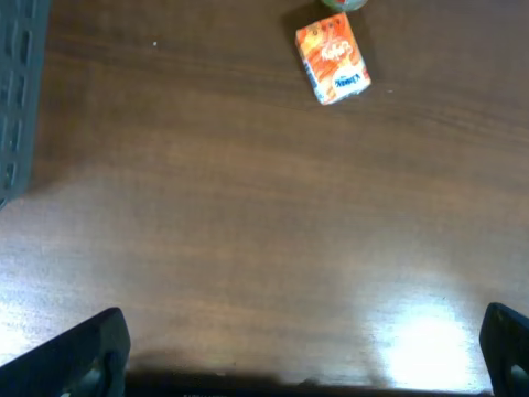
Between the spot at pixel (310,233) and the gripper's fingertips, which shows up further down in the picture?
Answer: The gripper's fingertips.
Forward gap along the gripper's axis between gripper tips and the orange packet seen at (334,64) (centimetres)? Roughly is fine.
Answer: 30 centimetres.
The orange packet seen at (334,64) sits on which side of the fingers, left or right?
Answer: Right.
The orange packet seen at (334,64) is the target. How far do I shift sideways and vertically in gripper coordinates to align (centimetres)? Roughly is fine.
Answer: 3 centimetres to the right; 4 centimetres up.
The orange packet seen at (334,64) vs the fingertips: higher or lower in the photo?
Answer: Higher.
